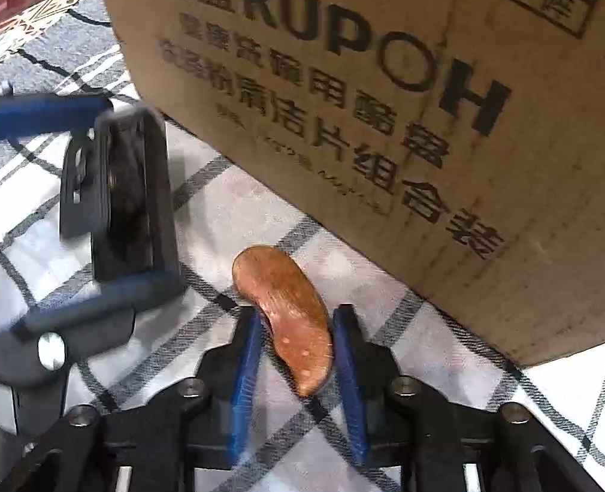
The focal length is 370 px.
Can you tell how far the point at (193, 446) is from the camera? 67 millimetres
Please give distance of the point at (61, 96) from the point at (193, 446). 137 millimetres
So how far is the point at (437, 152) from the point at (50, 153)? 197 millimetres
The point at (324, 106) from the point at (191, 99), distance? 74 millimetres
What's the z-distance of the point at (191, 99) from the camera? 136 millimetres
